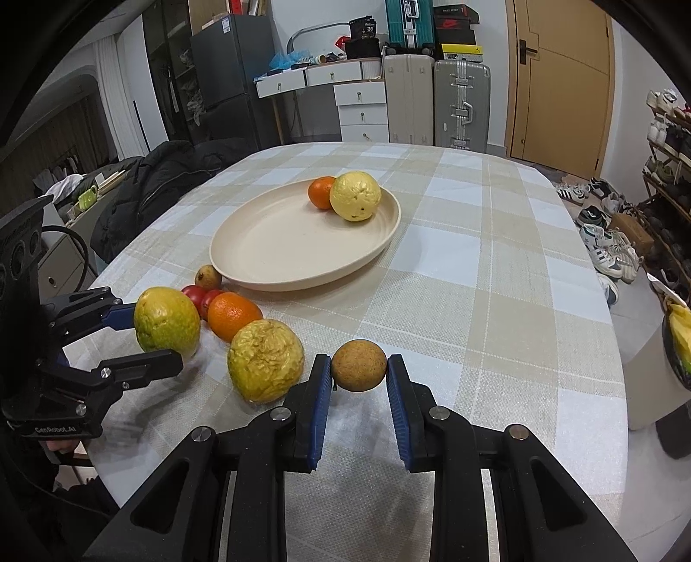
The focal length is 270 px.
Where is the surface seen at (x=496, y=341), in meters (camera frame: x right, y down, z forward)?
(0.102, 0.031, 0.173)

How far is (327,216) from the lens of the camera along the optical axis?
304 millimetres

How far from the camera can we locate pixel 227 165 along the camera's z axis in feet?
2.767

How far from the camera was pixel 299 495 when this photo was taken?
11.6 centimetres

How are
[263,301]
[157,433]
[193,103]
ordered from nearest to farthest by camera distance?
[157,433] → [263,301] → [193,103]

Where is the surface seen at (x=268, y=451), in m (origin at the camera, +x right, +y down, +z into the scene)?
(-0.024, 0.041, 0.059)

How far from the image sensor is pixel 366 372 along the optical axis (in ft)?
0.383

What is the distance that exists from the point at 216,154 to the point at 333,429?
107.5cm

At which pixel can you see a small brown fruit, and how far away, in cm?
(359,365), 11.7 cm

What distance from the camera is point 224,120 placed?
2164mm

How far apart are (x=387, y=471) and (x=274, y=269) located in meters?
0.200

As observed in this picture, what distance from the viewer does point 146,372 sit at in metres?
0.102

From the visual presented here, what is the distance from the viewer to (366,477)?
12.3 cm

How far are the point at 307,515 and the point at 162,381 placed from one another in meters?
0.158

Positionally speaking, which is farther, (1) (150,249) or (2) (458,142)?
(2) (458,142)

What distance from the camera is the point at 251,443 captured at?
6.1 cm

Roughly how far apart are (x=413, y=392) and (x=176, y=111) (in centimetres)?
392.8

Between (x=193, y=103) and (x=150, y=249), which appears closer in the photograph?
(x=150, y=249)
